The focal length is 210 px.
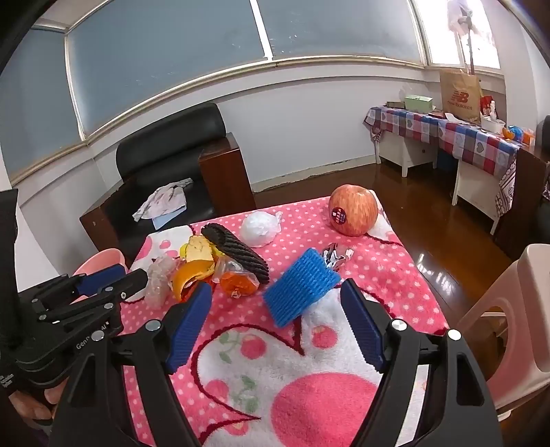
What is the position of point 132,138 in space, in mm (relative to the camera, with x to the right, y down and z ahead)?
(-1005, -613, 1138)

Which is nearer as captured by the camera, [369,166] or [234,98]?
[234,98]

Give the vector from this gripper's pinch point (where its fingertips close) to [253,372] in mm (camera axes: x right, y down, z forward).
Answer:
(-25, 117, 55)

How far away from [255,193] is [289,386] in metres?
1.623

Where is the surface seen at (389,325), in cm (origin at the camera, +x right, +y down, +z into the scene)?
(4.8, 4.2, 7.2)

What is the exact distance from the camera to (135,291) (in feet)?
0.477

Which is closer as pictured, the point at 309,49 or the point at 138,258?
the point at 138,258

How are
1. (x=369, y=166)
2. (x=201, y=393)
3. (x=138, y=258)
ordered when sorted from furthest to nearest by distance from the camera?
(x=369, y=166) > (x=138, y=258) > (x=201, y=393)

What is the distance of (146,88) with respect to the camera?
42.40 inches

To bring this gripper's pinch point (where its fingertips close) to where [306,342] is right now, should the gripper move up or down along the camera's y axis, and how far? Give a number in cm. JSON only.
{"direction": "down", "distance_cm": 9.0}

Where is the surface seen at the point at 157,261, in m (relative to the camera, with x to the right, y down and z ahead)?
(-0.202, 0.060, 0.317)

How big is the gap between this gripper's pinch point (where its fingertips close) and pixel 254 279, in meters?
0.134

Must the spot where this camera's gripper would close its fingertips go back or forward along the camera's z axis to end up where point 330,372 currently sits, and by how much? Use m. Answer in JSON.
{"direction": "forward", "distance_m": 0.039}

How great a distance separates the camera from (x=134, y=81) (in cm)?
101.0

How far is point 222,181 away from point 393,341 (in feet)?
2.818

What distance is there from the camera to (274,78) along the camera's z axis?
123.1 centimetres

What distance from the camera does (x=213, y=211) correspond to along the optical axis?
2.938ft

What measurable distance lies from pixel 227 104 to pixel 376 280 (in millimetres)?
1493

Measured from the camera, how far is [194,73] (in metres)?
1.115

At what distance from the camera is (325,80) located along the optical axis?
1320 millimetres

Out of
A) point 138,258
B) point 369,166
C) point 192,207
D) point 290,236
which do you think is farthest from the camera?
point 369,166

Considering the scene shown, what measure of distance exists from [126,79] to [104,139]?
0.492 meters

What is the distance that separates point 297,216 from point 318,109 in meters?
1.408

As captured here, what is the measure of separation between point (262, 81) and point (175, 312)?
1555mm

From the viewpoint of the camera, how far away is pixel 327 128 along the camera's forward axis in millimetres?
1543

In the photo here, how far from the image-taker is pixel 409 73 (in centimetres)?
128.2

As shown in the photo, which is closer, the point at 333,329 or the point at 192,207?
the point at 333,329
